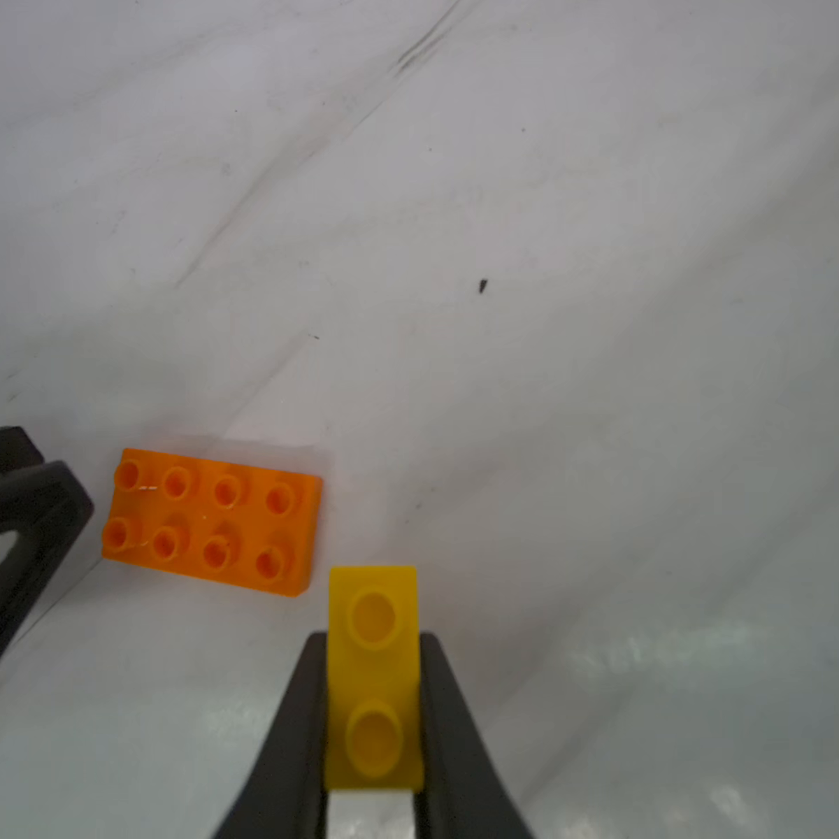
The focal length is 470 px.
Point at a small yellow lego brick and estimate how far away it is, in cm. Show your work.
Location: (375, 756)
Opposite edges: (327, 679), (419, 679)
Span in pixels = 419 - 327 = 92 px
Physical span: about 1.5 cm
Depth = focal length * physical span / span in pixels = 470 * 1.5 / 92 = 7.7 cm
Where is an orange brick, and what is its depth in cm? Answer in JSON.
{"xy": [212, 519], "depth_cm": 13.3}
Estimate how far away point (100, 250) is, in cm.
17.5
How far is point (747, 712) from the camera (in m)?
0.11
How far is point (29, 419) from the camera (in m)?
0.17
